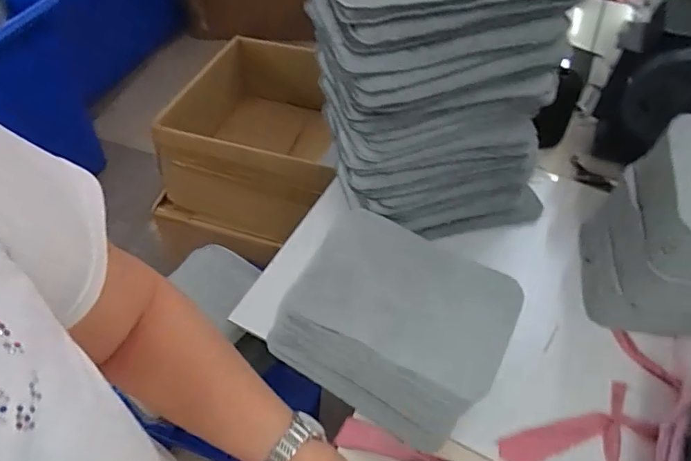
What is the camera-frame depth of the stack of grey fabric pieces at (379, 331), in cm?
56.6
